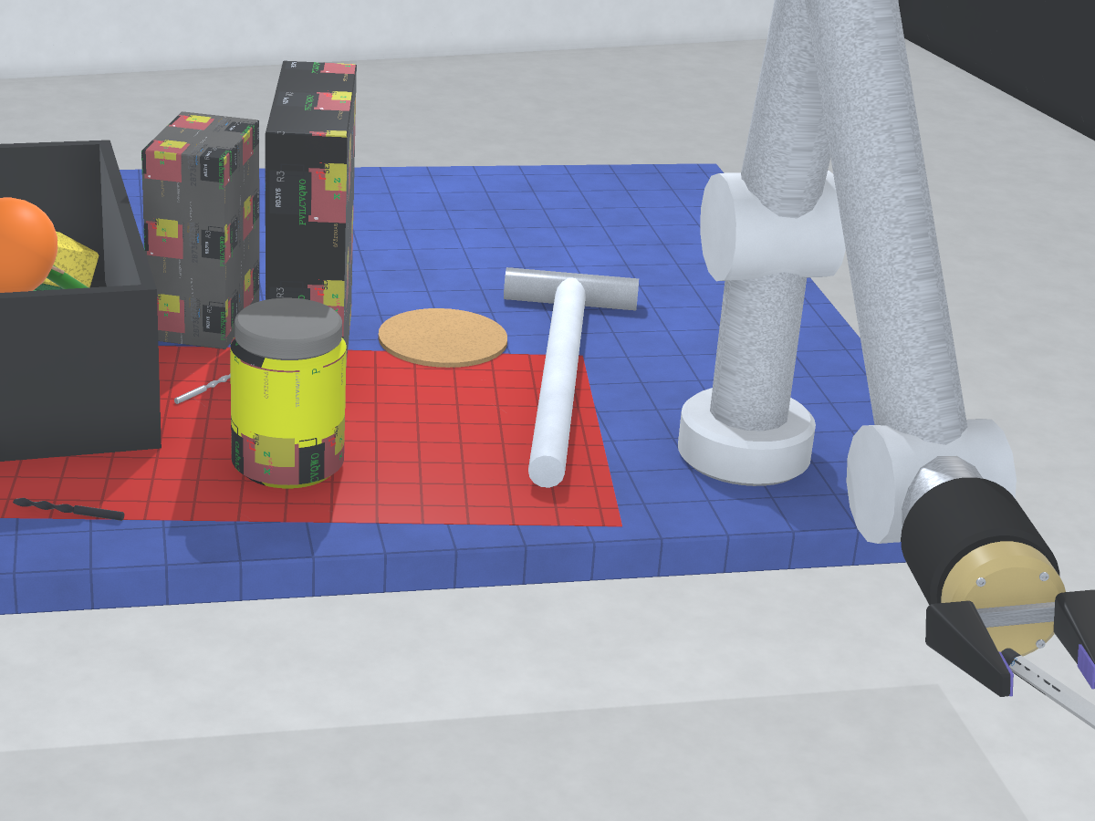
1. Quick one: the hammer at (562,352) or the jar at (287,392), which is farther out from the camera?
hammer
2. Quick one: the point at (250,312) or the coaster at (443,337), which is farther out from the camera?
coaster at (443,337)
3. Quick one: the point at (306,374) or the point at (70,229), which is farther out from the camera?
point at (70,229)
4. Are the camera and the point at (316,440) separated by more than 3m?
No
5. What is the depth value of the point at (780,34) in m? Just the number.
1.20
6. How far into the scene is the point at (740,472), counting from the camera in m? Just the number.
1.34
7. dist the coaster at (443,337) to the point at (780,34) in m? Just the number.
0.43
